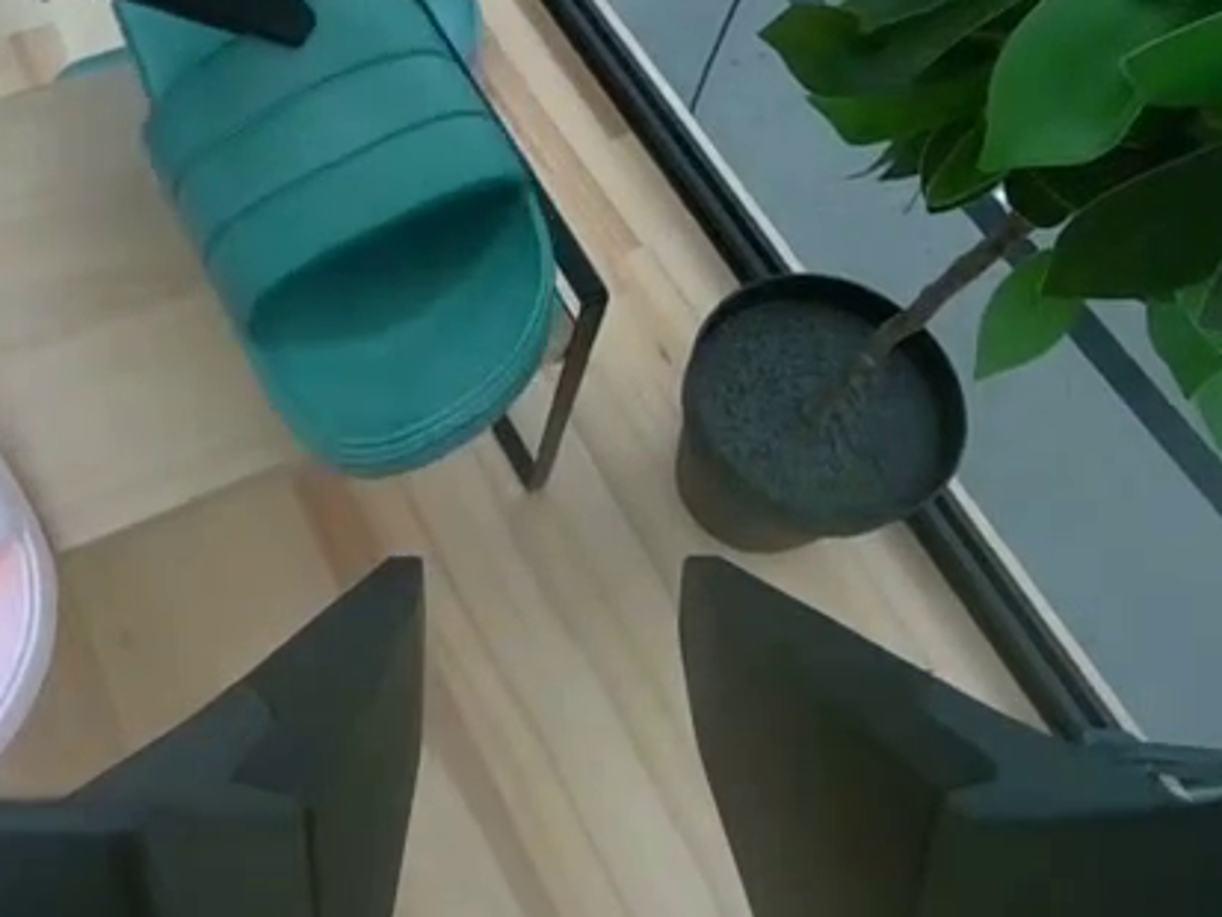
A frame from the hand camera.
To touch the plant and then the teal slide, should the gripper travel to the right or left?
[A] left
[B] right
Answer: [A] left
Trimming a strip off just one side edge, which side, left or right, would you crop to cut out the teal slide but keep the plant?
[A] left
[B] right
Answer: [A] left
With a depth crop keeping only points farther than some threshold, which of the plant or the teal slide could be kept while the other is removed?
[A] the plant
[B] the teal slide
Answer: [B] the teal slide
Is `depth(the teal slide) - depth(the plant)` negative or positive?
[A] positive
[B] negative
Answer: [A] positive
